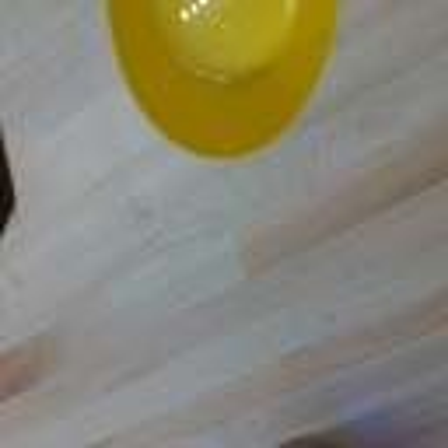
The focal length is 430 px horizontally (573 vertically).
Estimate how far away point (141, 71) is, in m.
0.24
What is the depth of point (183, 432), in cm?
41.5
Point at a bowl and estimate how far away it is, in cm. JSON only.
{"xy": [218, 78], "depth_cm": 26.9}
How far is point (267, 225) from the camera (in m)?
0.32
